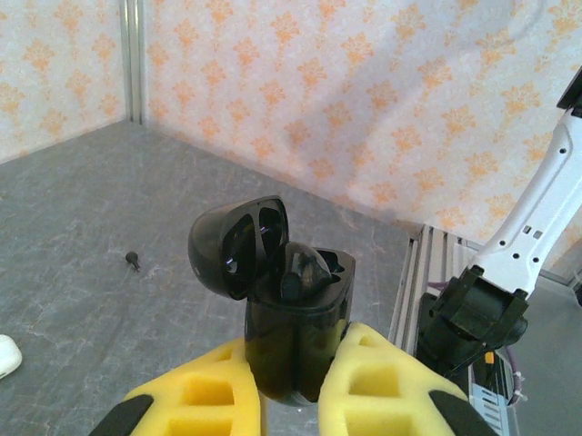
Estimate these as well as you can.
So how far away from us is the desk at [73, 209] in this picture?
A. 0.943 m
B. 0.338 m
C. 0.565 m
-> C
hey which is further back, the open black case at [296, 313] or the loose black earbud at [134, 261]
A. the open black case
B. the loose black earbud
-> B
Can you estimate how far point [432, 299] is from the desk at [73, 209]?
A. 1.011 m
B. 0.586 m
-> B
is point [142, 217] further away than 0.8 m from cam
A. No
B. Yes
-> A
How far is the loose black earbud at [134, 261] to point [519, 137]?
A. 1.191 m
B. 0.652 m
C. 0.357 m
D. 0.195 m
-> B
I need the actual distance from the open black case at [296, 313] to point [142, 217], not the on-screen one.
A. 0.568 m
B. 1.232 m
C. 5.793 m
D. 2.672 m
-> A
